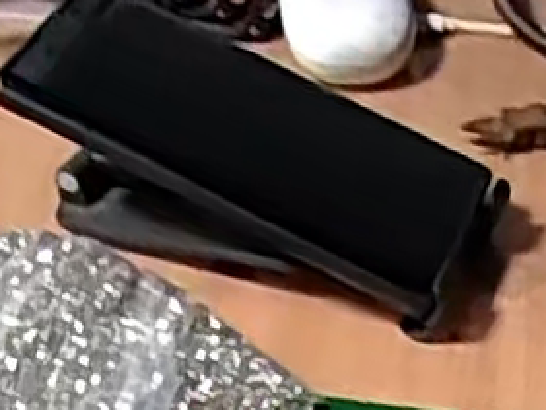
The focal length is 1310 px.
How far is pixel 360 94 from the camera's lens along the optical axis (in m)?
0.552

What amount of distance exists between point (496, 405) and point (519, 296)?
0.054 m

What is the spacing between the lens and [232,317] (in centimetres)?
45.4

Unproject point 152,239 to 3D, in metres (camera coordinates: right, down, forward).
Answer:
(-0.043, 0.012, 0.466)

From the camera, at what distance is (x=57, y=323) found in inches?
15.57

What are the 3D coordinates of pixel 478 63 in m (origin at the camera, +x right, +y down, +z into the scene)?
(0.088, -0.060, 0.571)

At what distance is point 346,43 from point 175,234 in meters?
0.131

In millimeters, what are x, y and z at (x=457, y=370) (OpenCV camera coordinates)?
(59, 53, 418)

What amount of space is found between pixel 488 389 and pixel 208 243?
0.362ft

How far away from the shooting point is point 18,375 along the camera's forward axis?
382 mm

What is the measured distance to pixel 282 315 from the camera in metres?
0.448

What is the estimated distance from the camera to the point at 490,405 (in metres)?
0.405

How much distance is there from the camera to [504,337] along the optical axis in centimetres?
42.9

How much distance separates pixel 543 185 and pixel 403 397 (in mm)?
116

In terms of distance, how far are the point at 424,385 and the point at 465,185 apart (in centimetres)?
8.8

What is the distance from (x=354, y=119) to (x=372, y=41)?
3.06 inches

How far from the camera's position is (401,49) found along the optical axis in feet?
1.807

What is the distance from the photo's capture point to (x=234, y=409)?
391 millimetres
